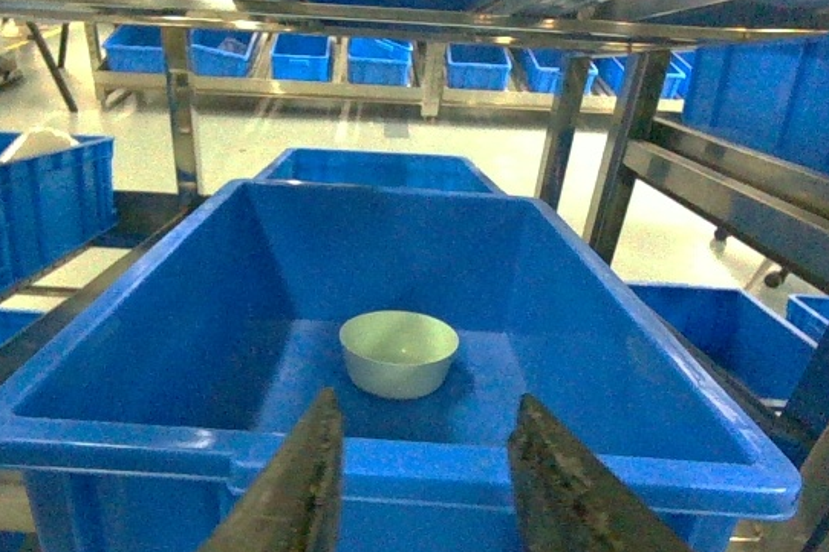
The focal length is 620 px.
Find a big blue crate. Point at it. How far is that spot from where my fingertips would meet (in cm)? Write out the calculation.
Where the fingertips would meet: pixel (426, 414), depth: about 10.1 cm
Big blue crate: pixel (100, 433), depth: about 24.9 cm
Ahead = object depth - fingertip depth = 24.9 - 10.1 = 14.8 cm
Right of the fingertips: about -11.9 cm
Down from the fingertips: about 4.1 cm
Distance = sqrt(ahead^2 + right^2 + down^2) = sqrt(14.8^2 + (-11.9)^2 + 4.1^2) = 19.4 cm
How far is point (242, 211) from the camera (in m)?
0.67
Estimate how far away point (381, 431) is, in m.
0.54
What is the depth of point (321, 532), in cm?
8.0
